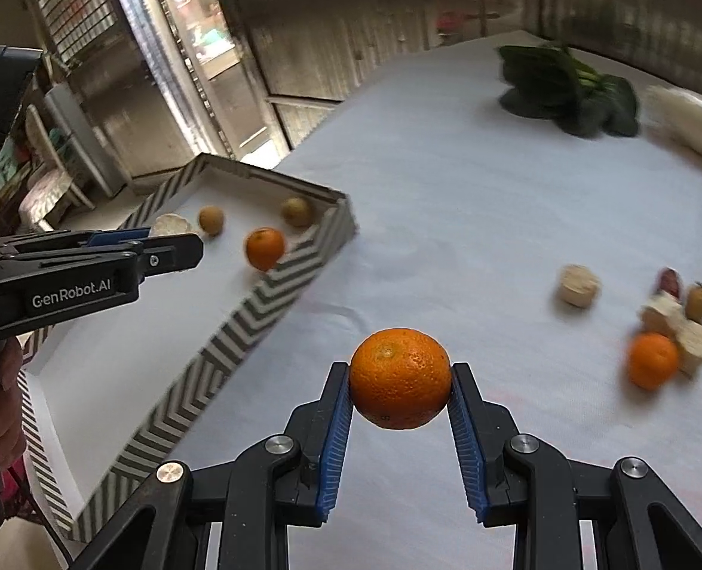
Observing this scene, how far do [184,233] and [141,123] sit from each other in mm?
2069

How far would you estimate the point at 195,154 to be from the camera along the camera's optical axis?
1.788m

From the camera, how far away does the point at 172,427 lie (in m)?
0.204

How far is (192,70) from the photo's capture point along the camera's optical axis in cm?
153.0

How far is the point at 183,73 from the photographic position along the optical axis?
4.943 ft

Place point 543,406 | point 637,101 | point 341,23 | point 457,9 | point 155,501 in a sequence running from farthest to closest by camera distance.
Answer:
point 341,23 → point 457,9 → point 637,101 → point 543,406 → point 155,501

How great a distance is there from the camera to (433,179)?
0.301m

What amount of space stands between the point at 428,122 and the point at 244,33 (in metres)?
0.890

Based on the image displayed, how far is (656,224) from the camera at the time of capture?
8.34 inches

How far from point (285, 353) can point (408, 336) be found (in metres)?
0.138

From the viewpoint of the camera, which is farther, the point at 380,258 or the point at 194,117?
the point at 194,117

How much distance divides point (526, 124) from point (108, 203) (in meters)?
2.847

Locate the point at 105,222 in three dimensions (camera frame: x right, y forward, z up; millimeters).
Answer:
(-1714, 2116, 415)

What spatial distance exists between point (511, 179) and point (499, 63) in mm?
270

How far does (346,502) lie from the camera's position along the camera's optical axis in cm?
17.1

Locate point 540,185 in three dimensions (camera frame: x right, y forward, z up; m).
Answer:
(0.154, 0.266, 0.083)

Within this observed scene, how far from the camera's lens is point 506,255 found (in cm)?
23.5

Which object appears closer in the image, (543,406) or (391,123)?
(543,406)

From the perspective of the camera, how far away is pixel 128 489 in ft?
0.603

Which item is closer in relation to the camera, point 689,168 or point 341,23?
point 689,168

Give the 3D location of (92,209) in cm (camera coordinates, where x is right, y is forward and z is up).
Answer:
(-207.0, 235.3, 58.1)

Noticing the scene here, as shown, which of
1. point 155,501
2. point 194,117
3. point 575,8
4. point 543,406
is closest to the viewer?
point 155,501

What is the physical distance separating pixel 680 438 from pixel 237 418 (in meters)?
0.269
